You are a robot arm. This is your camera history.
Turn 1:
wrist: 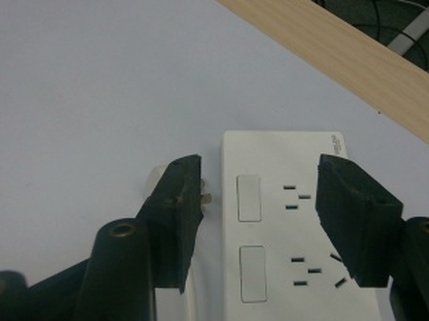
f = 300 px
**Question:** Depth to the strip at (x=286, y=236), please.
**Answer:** 6.8in

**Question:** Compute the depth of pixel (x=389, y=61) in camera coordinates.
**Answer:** 11.5in

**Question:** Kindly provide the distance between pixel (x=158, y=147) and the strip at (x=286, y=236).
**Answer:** 4.4in

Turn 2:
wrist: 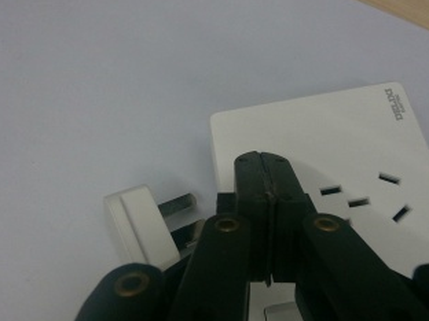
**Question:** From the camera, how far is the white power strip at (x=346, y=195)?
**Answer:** 4.2in

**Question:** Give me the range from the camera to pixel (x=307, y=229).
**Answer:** 2.7in

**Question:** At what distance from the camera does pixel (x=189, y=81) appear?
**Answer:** 6.4in

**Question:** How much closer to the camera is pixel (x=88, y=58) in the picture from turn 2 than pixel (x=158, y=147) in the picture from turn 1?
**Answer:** 2.0in

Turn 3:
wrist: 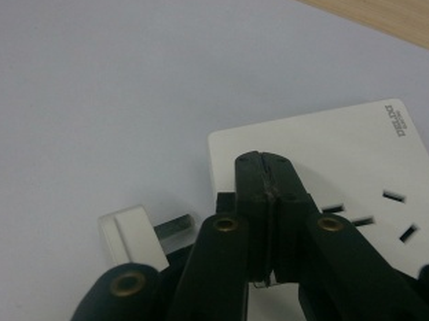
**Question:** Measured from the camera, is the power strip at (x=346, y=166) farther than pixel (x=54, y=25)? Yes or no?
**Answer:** no

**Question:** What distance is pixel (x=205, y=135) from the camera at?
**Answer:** 6.1in

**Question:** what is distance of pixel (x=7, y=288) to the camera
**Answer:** 5.5in

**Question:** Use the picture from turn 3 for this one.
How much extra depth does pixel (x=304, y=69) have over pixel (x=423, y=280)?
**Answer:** 4.3in

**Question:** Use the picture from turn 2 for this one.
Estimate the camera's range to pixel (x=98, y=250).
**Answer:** 5.4in

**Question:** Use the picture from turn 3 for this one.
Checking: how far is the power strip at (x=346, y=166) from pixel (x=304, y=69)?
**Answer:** 2.9in

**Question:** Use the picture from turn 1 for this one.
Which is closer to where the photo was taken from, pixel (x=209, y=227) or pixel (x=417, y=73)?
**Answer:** pixel (x=209, y=227)

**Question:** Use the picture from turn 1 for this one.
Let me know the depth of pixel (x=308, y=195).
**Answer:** 7.3in

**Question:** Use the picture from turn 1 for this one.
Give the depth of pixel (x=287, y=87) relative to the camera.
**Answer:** 9.8in

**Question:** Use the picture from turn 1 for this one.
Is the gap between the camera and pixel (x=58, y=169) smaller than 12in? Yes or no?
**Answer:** yes

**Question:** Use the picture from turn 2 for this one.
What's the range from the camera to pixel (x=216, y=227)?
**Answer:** 2.8in

